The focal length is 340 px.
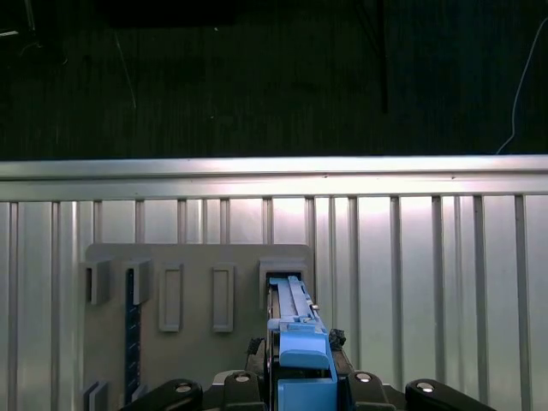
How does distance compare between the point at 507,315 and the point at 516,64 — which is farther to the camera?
the point at 516,64

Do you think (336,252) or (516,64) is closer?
(336,252)

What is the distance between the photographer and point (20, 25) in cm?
111.5

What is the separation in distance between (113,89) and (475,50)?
1234 millimetres

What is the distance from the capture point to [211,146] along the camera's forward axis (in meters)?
1.110

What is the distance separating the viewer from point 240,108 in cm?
111.9

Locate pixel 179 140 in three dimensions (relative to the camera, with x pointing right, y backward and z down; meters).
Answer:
(-0.311, -1.111, -0.225)

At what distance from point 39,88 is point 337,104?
99.6 cm

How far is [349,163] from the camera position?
0.317 metres

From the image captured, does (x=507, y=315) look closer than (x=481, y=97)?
Yes

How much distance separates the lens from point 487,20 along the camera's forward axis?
1155 millimetres

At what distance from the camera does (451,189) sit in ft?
1.043

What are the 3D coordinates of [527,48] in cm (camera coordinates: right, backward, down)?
(86.9, -115.1, -55.3)

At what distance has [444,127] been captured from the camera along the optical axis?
1.125 metres

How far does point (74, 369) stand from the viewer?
1.011 feet

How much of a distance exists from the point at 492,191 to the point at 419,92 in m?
0.939

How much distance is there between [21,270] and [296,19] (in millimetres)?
1122

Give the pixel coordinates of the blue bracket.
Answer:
[295,352]
